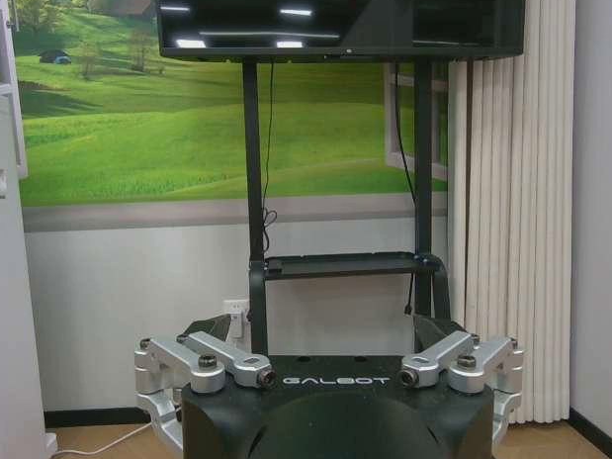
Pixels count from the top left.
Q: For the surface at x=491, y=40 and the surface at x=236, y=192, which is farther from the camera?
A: the surface at x=236, y=192
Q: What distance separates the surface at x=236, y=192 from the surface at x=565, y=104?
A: approximately 1.05 metres
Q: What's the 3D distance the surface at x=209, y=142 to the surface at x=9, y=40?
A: approximately 0.69 metres
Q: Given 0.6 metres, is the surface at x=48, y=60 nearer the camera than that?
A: no
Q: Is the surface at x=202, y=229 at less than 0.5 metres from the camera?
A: no
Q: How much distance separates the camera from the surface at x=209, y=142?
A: approximately 1.27 metres
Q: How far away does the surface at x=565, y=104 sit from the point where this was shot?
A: approximately 1.16 metres
